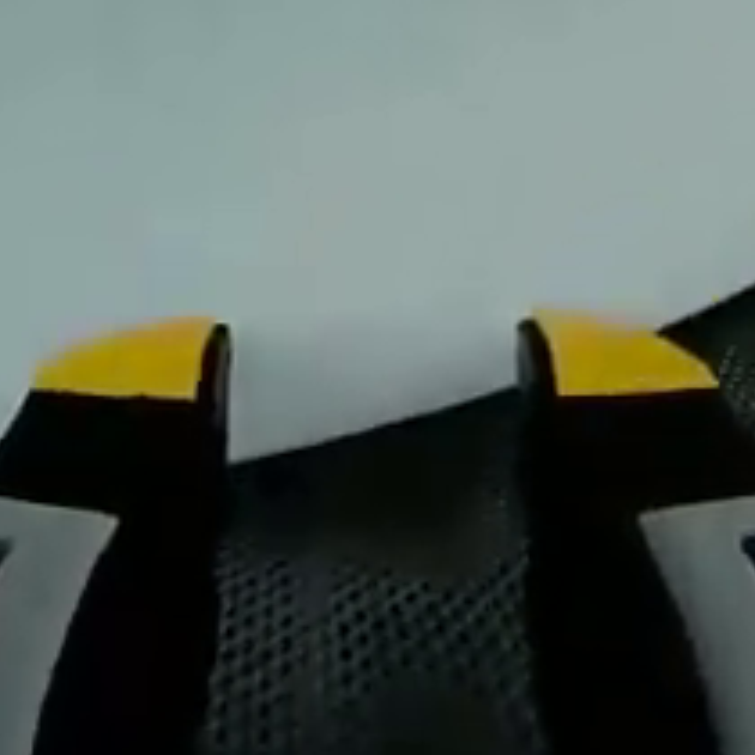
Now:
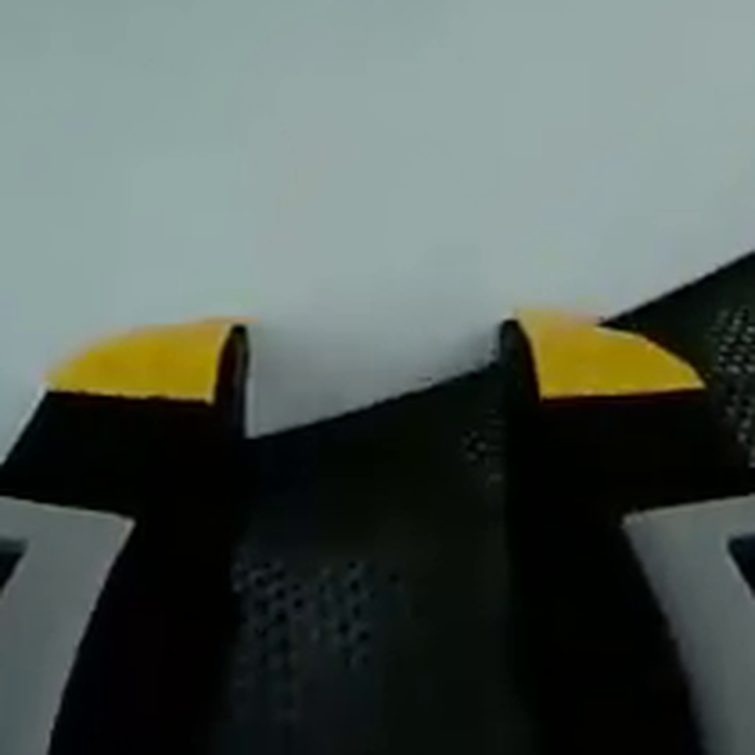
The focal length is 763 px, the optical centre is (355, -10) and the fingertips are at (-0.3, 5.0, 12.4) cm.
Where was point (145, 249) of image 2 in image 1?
[159, 272]
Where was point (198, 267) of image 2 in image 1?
[208, 286]
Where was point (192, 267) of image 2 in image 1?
[201, 285]
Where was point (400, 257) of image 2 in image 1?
[408, 283]
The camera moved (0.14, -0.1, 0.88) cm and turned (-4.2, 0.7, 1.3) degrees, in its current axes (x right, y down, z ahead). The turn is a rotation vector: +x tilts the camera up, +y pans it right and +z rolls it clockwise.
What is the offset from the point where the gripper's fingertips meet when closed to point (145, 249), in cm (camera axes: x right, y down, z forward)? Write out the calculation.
Same point in image 1: (159, 272)
Lens distortion: too large to triangulate
Estimated depth: about 13.3 cm
Right of the camera: about -3.9 cm
Down from the camera: about 4.8 cm
Offset = (right, down, depth) - fingertips = (-3.9, 4.8, 13.3) - (-0.3, 5.0, 12.4) = (-3.6, -0.2, 0.9) cm
Would the fingertips close on that exact spot? maybe
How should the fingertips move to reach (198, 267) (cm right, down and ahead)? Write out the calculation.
Same point in image 1: (208, 286)
Lens distortion: too large to triangulate
Estimated depth: about 13.1 cm
Right of the camera: about -2.9 cm
Down from the camera: about 5.1 cm
Offset = (right, down, depth) - fingertips = (-2.9, 5.1, 13.1) - (-0.3, 5.0, 12.4) = (-2.6, 0.1, 0.7) cm
Would the fingertips close on that exact spot? maybe
